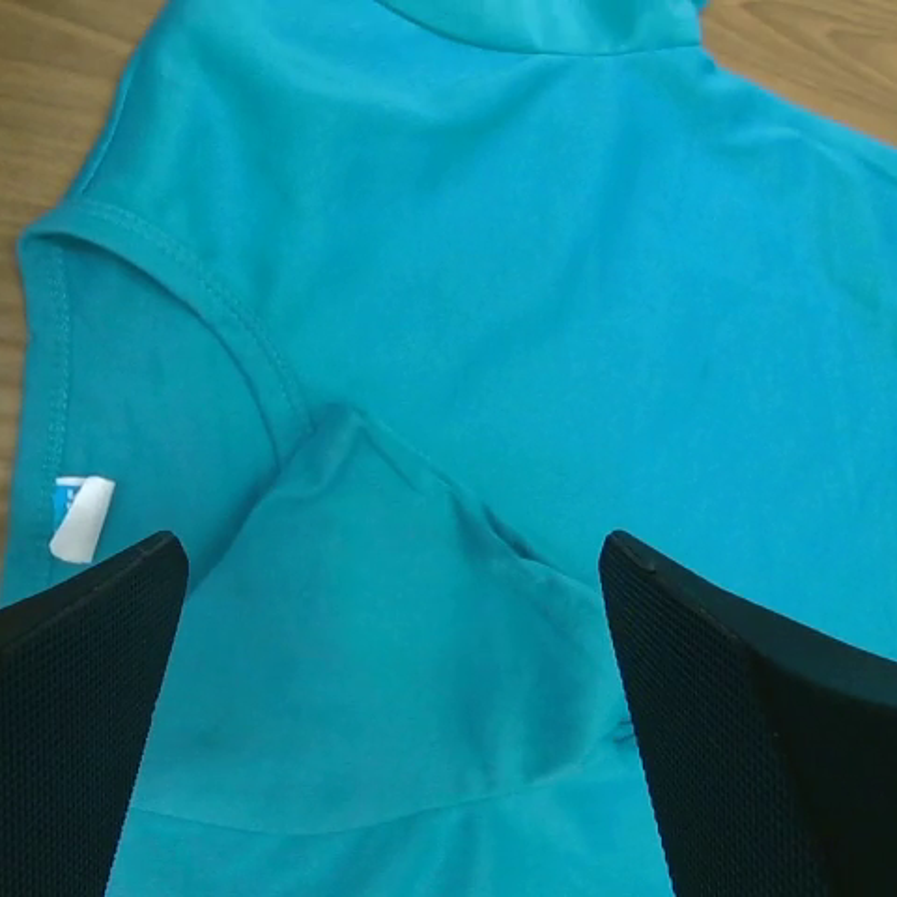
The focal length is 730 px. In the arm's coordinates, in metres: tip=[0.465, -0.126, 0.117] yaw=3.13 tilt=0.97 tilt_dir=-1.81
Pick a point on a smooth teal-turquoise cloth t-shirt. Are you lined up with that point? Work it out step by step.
Smooth teal-turquoise cloth t-shirt: pixel (425, 294)
Where the gripper would land, going straight down: (313, 533)
Offset right in the image ≈ 0.040 m
Offset up in the image ≈ 0.082 m
Image right, in the arm's axes = (cos(yaw), sin(yaw)) = (cos(3.13), sin(3.13)) = (-1.000, 0.012)
Image up, in the arm's axes = (-sin(yaw), cos(yaw)) = (-0.012, -1.000)
Move = offset right × image right + offset up × image up = 0.040 × (-1.000, 0.012) + 0.082 × (-0.012, -1.000) = (-0.041, -0.082) m
Target = tip + move = (0.465, -0.126) + (-0.041, -0.082) = (0.424, -0.208) m
Length of the move = √((-0.041)² + (-0.082)²) = 0.092 m
Lined up (within 0.02 m)? 0.092 ≥ 0.02, so no
